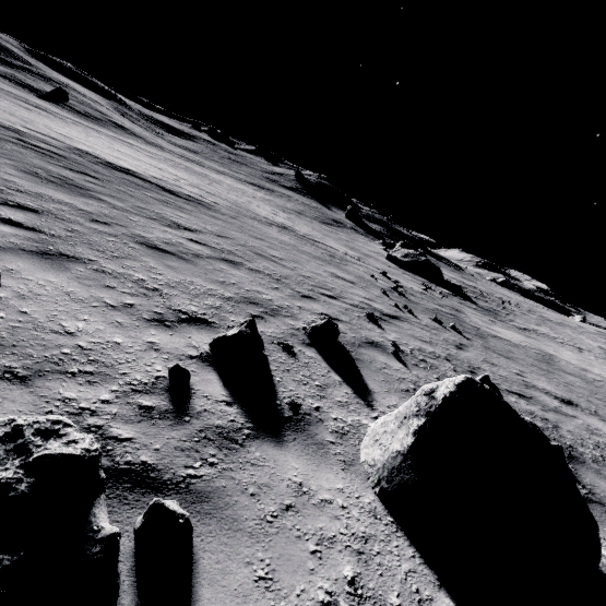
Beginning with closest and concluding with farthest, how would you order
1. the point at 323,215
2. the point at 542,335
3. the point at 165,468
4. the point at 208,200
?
the point at 165,468, the point at 208,200, the point at 542,335, the point at 323,215

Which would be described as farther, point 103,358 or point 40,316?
point 40,316

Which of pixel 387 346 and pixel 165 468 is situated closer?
pixel 165 468

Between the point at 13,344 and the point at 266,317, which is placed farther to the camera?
the point at 266,317

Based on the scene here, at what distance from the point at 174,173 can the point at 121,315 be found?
2129 cm

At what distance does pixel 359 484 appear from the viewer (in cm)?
325

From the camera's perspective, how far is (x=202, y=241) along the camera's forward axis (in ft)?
31.2

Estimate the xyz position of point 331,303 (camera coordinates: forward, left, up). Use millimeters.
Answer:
(9207, -763, 3)

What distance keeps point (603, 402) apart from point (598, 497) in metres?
9.06

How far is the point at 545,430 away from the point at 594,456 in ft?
3.10

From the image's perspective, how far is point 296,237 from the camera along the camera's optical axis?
62.5ft

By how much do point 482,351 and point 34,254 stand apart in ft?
39.3

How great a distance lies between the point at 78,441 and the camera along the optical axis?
208 centimetres

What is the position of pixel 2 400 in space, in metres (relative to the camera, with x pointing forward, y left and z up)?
(2.54, 2.12, -0.69)

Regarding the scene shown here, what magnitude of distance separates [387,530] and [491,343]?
12.8 metres

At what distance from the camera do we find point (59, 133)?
17.2 meters

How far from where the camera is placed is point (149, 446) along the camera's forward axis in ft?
8.80

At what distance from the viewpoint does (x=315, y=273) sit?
11978mm

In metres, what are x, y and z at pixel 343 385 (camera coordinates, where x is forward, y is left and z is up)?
(5.07, -0.60, -1.21)

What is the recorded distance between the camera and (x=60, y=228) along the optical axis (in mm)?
6138

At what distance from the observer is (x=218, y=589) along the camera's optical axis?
6.47ft

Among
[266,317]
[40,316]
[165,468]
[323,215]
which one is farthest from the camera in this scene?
[323,215]

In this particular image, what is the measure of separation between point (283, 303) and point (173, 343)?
3.54 meters
